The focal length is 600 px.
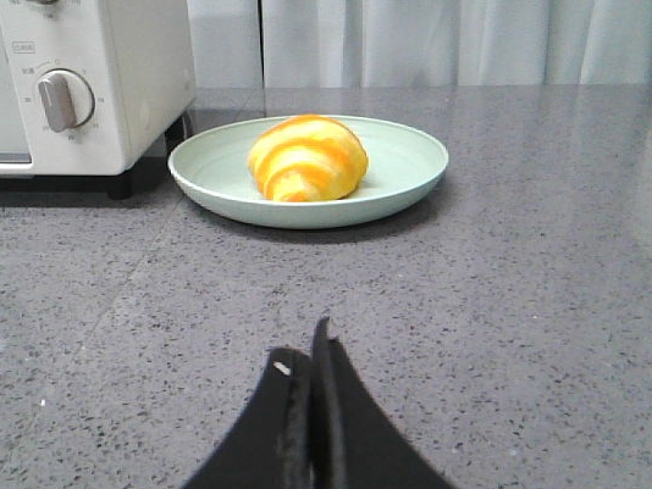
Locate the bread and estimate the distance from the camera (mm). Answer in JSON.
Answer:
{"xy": [307, 160], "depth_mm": 382}

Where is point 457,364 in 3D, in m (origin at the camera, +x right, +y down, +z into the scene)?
(0.056, 0.051, 0.261)

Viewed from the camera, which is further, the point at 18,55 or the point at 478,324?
the point at 18,55

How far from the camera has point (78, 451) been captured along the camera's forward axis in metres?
0.216

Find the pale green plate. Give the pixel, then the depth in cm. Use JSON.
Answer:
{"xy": [405, 174], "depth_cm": 44.1}

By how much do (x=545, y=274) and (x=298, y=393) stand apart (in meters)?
0.265

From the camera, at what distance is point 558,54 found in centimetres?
71.8

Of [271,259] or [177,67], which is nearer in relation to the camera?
[271,259]

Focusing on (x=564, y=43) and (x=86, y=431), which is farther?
(x=564, y=43)

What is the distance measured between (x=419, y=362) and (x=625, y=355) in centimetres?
8.8

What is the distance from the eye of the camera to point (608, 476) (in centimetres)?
20.9

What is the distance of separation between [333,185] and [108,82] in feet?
0.507

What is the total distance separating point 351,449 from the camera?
0.079 m

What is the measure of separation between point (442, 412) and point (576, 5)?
0.609 metres

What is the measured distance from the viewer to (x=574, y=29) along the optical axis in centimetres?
70.0

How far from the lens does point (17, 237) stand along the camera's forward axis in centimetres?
37.2

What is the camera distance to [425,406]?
0.237 m

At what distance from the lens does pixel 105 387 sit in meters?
0.247

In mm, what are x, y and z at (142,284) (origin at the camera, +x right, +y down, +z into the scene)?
(-99, 22, 319)
